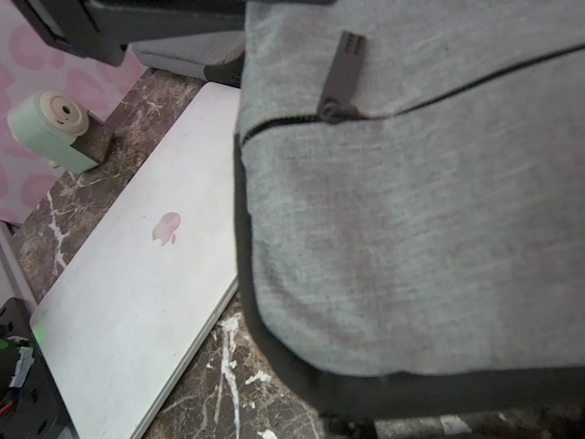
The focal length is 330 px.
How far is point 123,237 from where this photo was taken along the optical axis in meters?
0.36

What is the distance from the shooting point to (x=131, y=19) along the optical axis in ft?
0.41

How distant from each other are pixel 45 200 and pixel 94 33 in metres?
0.50

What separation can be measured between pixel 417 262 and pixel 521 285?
23 mm

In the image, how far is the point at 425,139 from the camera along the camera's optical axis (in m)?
0.09

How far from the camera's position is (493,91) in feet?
0.30

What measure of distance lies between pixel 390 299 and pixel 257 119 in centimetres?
6.2

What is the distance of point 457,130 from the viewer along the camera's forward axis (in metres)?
0.09

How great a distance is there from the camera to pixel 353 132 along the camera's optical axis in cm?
9.7

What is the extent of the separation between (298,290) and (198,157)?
0.30 metres

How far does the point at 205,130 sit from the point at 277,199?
0.31 metres

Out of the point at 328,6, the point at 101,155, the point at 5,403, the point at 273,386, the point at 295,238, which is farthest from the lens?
the point at 101,155

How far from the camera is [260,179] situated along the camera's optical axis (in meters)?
0.10

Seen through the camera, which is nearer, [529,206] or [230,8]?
[529,206]

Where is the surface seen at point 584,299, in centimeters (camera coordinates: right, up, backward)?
(6.3, -1.6, -6.1)

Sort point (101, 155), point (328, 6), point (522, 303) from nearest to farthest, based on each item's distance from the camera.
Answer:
point (522, 303) < point (328, 6) < point (101, 155)

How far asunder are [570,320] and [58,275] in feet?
1.60

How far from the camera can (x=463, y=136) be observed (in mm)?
88

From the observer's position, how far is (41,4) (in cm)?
12.3

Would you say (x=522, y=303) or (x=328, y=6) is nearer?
(x=522, y=303)

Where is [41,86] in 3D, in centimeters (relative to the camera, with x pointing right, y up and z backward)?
(-36.5, 18.1, -57.8)

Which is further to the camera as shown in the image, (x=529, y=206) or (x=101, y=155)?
(x=101, y=155)

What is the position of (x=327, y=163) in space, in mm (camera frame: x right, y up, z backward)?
(11, 14, -94)
